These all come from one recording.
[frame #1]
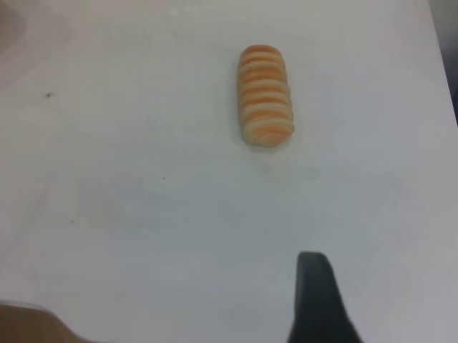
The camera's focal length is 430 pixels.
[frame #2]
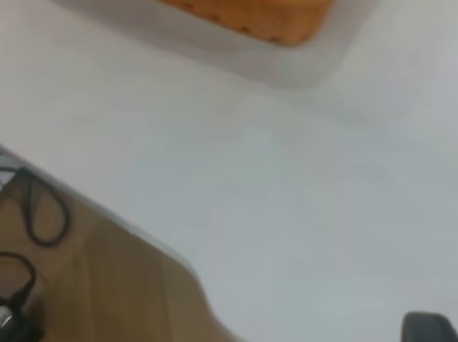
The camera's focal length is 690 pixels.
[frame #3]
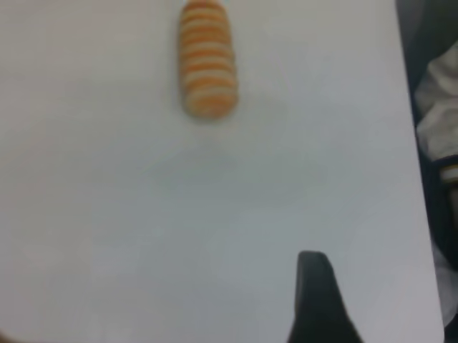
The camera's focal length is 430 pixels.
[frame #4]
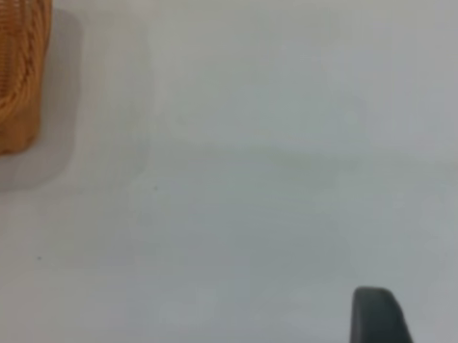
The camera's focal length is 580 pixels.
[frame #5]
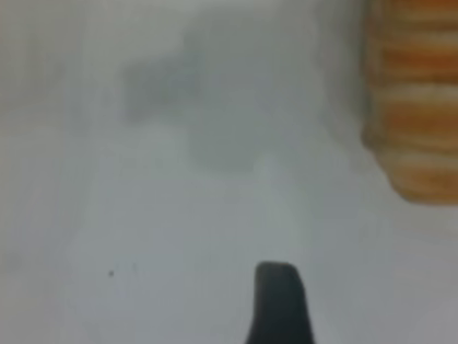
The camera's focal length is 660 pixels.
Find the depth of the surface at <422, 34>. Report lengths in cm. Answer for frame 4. Approximately 57.4 centimetres
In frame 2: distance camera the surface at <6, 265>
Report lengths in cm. Approximately 136.8 centimetres
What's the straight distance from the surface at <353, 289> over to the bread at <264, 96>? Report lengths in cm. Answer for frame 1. Approximately 23.0 centimetres
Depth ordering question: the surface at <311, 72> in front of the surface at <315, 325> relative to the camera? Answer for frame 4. No
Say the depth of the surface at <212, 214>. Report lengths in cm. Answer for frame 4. Approximately 47.0 centimetres
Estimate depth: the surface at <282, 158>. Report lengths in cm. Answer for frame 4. Approximately 49.8 centimetres
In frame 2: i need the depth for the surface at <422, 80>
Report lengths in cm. Approximately 49.7 centimetres
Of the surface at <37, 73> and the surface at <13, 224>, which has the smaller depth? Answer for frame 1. The surface at <13, 224>
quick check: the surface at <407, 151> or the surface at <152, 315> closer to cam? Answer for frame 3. The surface at <152, 315>
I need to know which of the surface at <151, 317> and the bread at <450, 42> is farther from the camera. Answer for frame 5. The surface at <151, 317>
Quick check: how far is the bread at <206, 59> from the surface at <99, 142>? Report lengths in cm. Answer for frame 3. Approximately 14.3 centimetres
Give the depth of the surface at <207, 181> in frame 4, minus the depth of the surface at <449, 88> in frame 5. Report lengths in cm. 28.8 centimetres
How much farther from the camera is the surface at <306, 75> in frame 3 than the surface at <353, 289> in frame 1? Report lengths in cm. 8.9 centimetres
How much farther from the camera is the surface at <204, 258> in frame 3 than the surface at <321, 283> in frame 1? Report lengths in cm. 31.6 centimetres
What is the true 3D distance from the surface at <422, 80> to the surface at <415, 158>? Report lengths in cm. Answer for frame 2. Approximately 6.5 centimetres
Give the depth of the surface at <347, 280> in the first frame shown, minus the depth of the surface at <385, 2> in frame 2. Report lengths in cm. -9.0 centimetres
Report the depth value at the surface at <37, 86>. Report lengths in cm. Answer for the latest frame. Approximately 22.2 centimetres
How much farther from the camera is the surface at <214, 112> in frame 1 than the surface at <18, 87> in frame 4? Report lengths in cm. 11.5 centimetres
